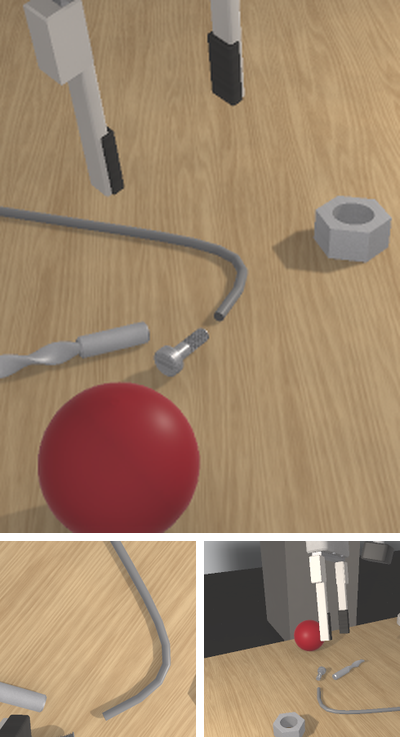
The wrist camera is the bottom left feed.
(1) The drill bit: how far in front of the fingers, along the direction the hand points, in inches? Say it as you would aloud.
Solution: Three inches.
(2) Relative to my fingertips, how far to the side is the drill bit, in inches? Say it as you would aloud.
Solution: Left: three inches.
